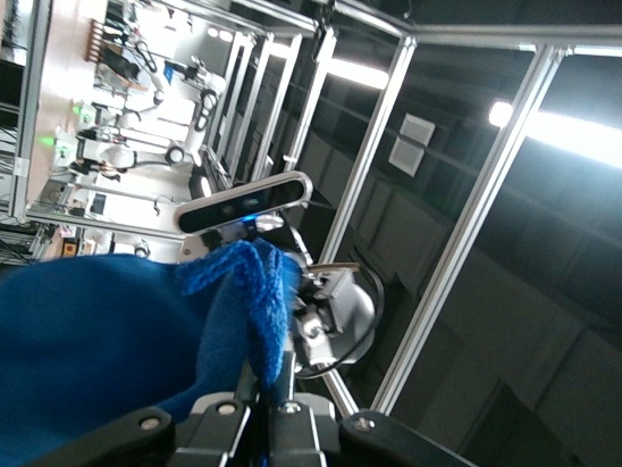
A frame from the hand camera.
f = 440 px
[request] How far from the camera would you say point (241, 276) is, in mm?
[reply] Approximately 149 millimetres.
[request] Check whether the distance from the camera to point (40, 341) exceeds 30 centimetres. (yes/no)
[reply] No.
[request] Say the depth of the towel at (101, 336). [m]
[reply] Approximately 0.179 metres.
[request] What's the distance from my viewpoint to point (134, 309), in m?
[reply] Approximately 0.186 metres.
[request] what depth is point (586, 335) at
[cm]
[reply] Approximately 202.4 centimetres.
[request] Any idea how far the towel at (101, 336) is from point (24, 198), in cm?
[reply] Approximately 195.4 centimetres.
